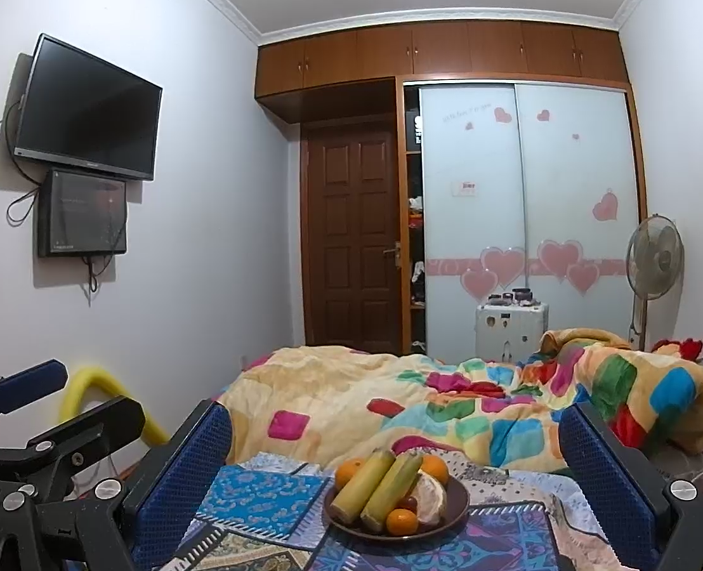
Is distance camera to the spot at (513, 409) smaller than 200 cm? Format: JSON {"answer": true}
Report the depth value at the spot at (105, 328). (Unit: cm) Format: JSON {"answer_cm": 134}
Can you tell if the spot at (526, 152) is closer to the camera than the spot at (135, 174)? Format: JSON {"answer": false}
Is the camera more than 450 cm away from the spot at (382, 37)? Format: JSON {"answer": false}
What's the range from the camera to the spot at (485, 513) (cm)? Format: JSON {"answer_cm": 43}
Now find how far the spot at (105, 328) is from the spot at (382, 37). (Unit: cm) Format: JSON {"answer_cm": 233}
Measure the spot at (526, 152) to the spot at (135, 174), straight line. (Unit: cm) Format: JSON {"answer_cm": 209}
